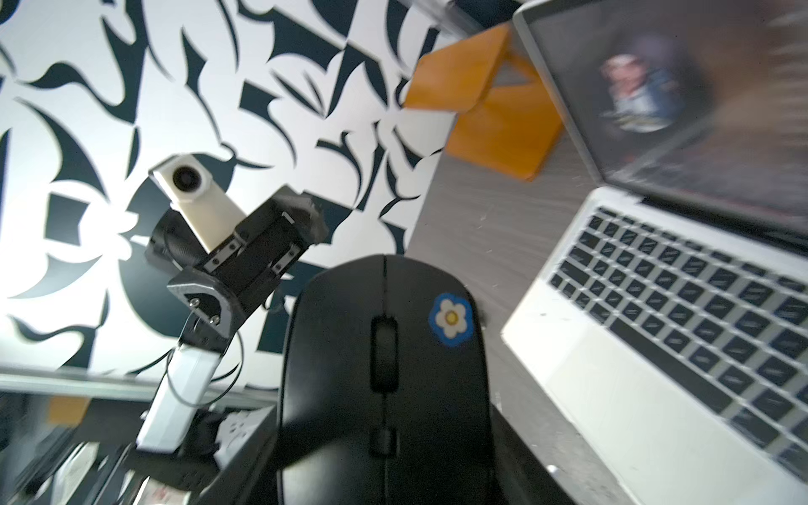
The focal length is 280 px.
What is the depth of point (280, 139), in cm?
64.8
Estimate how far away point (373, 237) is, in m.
0.786
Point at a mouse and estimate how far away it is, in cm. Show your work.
Pixel: (422, 453)
Edge pixels: (281, 380), (487, 379)
Apparent size = √((487 − 281)² + (380 − 379)²) = 206 px
True size ≈ 5.2 cm
Distance = focal length × true size / apparent size = 280 × 5.2 / 206 = 7.1 cm
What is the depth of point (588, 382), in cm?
28.7
